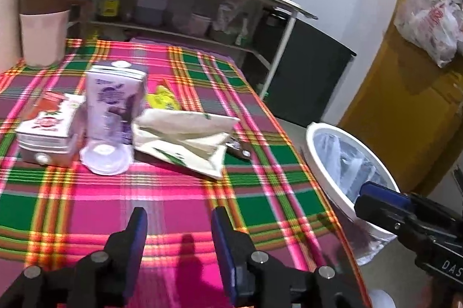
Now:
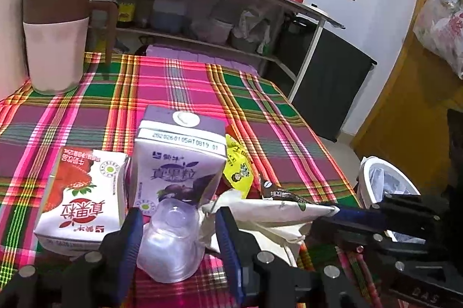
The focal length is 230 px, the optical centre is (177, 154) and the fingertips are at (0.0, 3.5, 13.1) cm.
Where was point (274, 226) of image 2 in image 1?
[193, 138]
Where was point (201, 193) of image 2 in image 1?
[131, 112]
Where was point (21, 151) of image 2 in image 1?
[14, 103]
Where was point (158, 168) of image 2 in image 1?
[101, 92]
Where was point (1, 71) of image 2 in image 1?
[2, 50]
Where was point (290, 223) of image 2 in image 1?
[204, 134]
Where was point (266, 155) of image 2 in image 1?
[203, 109]
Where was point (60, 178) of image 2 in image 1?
[39, 106]
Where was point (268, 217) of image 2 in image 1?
[184, 126]
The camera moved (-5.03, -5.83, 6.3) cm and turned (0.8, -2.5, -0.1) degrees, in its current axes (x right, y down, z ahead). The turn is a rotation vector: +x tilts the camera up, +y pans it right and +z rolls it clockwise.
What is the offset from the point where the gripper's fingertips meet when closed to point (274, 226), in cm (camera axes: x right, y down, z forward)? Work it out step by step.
Same point in image 1: (193, 138)
Lens distortion: too large to triangulate
Depth ~ 13.6 cm
Right of the camera ~ 6.4 cm
Down from the camera ~ 4.8 cm
Offset = (right, down, depth) - fingertips = (6.4, 4.8, 13.6) - (0.0, 3.5, 13.1) = (6.4, 1.3, 0.5) cm
Between the fingers? no
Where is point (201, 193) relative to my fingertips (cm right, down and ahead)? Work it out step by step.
Same point in image 1: (131, 112)
Lens distortion: small
Corrected for the turn = (131, 112) rotated by (-0.8, 2.5, 0.1) degrees = (142, 116)
Disparity in y = 116 - 193 = -77 px
Pixels from centre = 116 - 154 = -38 px
Depth = (focal length * move down - pixels from centre * move ahead) / disparity = (230 * (-5.83) - (-38) * 6.3) / (-77) = (-1340.9 - (-239.4)) / (-77) = -1101.5 / (-77) = 14.3 cm
Right of the camera = (x - centre x) * depth / focal length = (201 - 177) * 14.3 / 230 = 1.5 cm
Down from the camera = (y - centre y) * depth / focal length = (193 - 154) * 14.3 / 230 = 2.4 cm
Offset = (right, down, depth) - fingertips = (1.5, 2.4, 14.3) - (0.0, 3.5, 13.1) = (1.5, -1.1, 1.2) cm
Between the fingers? maybe
